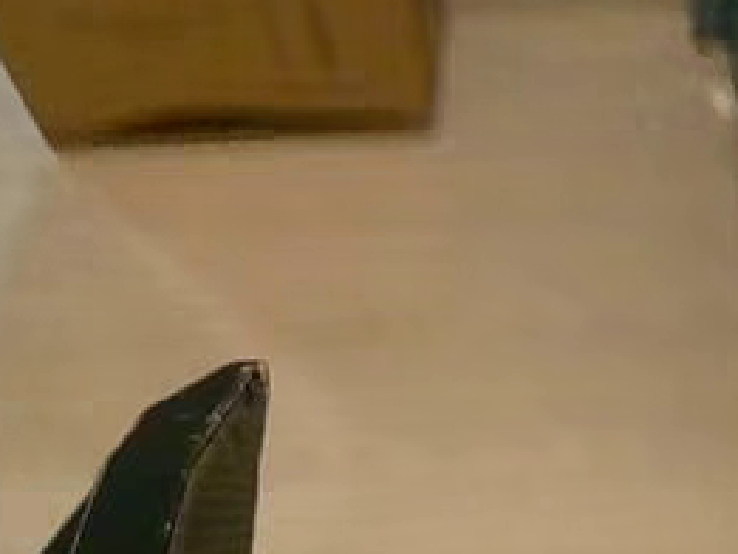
The camera is separated from the point at x=15, y=24 by forty-three inches.
In camera coordinates, the point at x=518, y=510 has a depth of thirty-five inches.
The z-distance from the camera to the point at x=134, y=544 is three inches.
